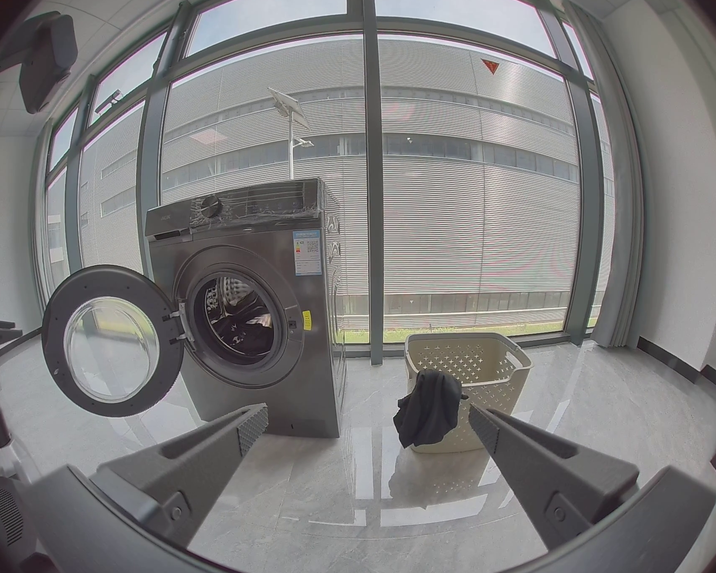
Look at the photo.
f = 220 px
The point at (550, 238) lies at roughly 107.5 cm from the camera.
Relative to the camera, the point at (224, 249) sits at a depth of 52.8 cm.
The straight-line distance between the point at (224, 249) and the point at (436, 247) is 98.0 cm.
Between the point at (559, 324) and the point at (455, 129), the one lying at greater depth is the point at (559, 324).
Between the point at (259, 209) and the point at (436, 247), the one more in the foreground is the point at (259, 209).
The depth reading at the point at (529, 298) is 118.6 cm.
